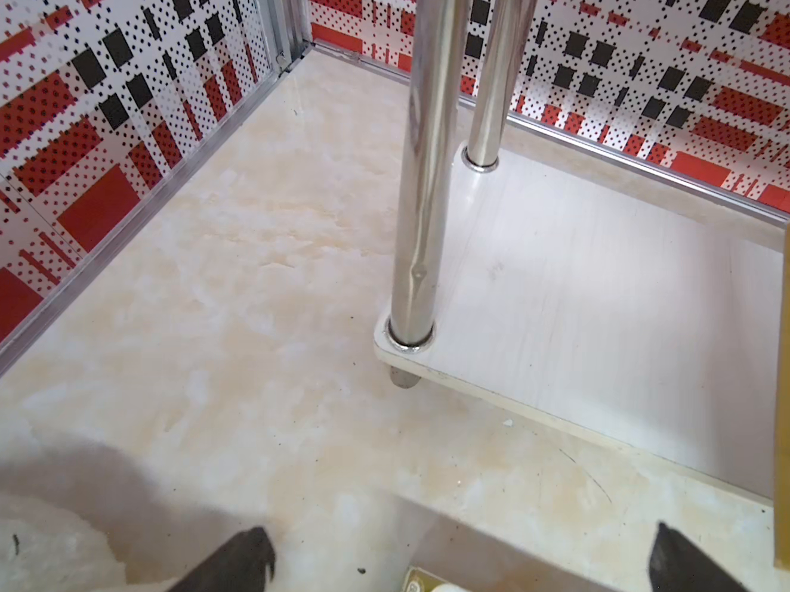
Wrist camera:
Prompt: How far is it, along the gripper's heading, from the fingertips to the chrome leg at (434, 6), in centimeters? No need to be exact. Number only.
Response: 5

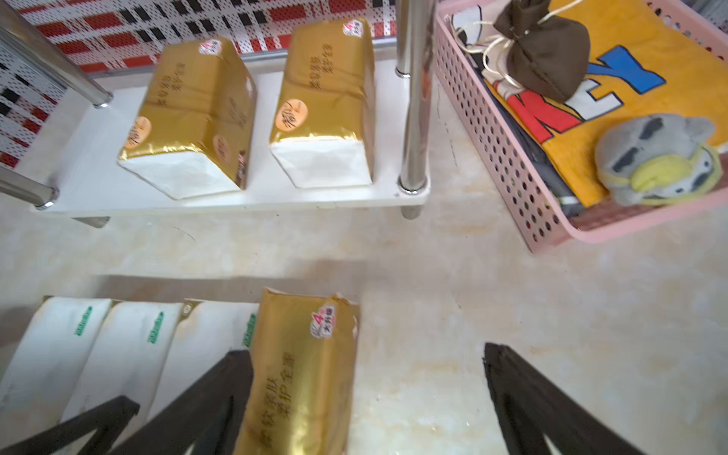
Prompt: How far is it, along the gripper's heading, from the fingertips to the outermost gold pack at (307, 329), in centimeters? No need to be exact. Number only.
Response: 9

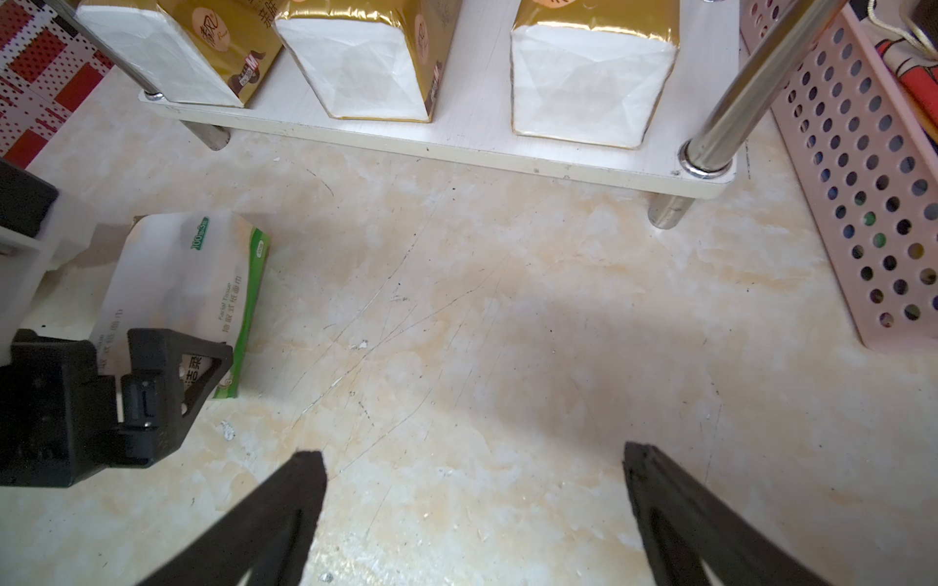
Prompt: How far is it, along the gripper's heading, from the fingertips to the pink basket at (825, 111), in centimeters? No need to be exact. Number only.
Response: 21

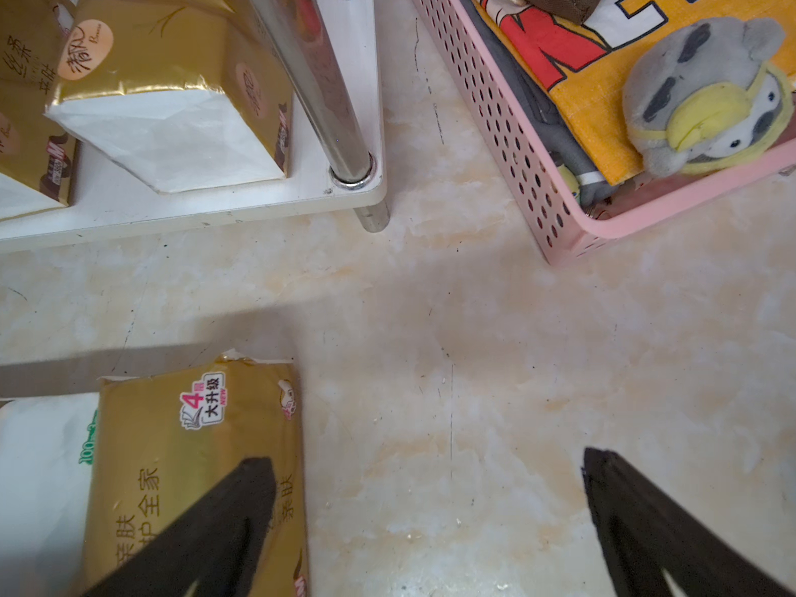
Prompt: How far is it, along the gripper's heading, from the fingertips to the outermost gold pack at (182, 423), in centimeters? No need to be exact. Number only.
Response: 6

